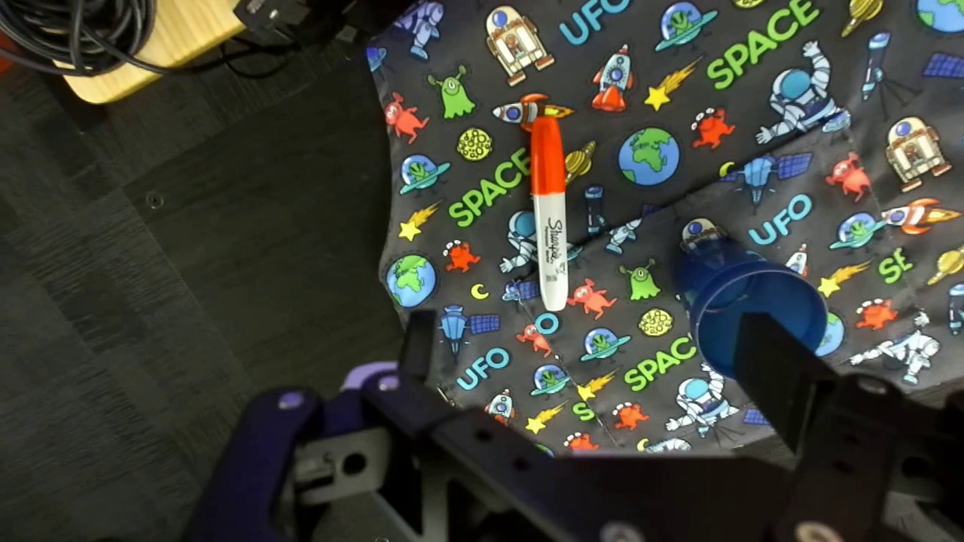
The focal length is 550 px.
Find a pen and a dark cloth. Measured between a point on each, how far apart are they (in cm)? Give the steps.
Pen: pixel (552, 248), depth ~ 38.7 cm
Dark cloth: pixel (663, 241), depth ~ 39.2 cm
Difference across the image ~ 7.9 cm
Depth difference = 39.2 - 38.7 = 0.5 cm
Straight-line distance = sqrt(difference across the image**2 + depth difference**2) = sqrt(7.9**2 + 0.5**2) = 7.9 cm
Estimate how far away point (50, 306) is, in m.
1.351
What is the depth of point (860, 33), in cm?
34.3
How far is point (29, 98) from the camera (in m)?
1.172
